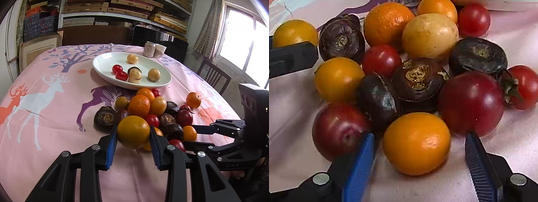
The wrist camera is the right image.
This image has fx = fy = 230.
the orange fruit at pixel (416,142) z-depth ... 10.8 cm
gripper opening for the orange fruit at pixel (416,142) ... 3.6 cm
